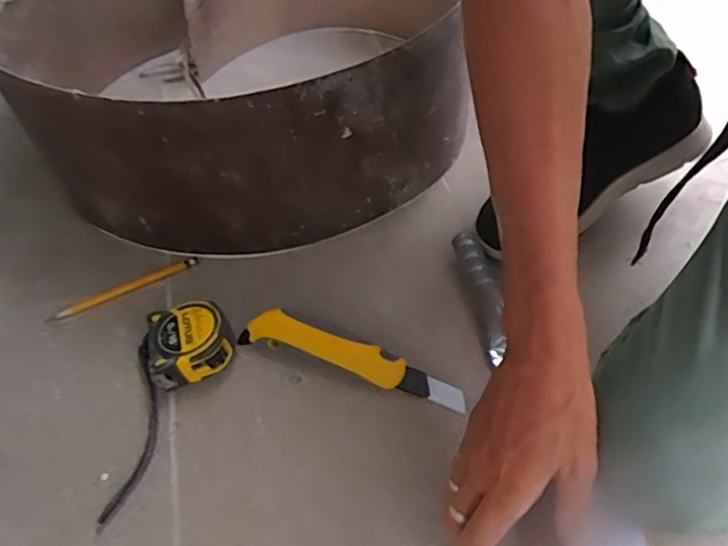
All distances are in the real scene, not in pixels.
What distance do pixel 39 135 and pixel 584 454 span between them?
52.1cm

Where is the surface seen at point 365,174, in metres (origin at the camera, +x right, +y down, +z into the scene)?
(0.002, -0.094, 0.560)

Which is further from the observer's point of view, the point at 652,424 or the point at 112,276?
the point at 112,276

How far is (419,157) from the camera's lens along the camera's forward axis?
59.6 centimetres

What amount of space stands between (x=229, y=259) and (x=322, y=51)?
40.0 cm

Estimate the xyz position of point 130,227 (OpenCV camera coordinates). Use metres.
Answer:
(-0.230, -0.045, 0.599)

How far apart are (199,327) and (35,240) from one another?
0.26 metres

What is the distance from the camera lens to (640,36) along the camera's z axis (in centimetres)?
49.1

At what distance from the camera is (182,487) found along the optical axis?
456 mm

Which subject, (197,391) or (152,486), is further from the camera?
(197,391)

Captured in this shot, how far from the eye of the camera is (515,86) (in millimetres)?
320

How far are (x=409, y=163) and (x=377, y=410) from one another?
251mm

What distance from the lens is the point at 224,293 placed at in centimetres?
57.4

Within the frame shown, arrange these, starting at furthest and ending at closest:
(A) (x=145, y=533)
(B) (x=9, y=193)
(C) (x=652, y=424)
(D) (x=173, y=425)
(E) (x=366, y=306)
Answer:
(B) (x=9, y=193), (E) (x=366, y=306), (D) (x=173, y=425), (A) (x=145, y=533), (C) (x=652, y=424)

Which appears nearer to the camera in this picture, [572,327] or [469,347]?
[572,327]

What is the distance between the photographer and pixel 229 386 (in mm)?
511

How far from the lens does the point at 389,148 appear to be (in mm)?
556

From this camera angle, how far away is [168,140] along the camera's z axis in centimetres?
48.5

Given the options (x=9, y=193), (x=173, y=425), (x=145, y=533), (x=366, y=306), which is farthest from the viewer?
(x=9, y=193)

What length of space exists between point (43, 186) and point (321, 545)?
1.691 ft

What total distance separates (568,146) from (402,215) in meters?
0.30

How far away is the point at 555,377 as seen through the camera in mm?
339

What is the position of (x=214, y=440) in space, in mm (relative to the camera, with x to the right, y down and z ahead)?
(-120, 134, 481)
